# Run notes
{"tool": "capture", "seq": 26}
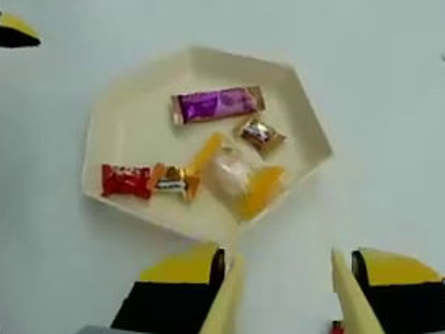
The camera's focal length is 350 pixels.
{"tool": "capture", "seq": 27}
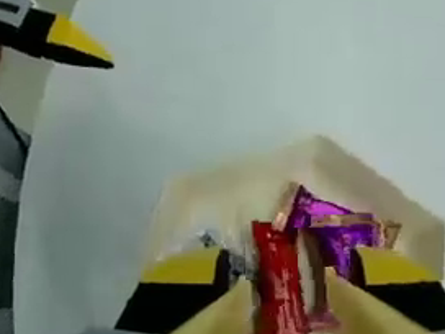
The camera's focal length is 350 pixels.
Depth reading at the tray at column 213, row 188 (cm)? Roughly 25.7 cm
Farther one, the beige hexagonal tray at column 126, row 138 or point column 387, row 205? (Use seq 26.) The beige hexagonal tray at column 126, row 138
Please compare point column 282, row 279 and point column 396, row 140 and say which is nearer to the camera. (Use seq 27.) Point column 282, row 279
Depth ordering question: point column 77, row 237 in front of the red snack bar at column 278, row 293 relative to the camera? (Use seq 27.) No
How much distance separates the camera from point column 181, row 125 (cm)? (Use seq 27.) Roughly 30.2 cm
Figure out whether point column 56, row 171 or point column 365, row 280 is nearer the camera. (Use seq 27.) Point column 365, row 280
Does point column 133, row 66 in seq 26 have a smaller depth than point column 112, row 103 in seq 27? No
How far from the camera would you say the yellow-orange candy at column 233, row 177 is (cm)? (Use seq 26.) Roughly 25.5 cm
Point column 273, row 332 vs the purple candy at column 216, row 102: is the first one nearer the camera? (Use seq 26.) Yes
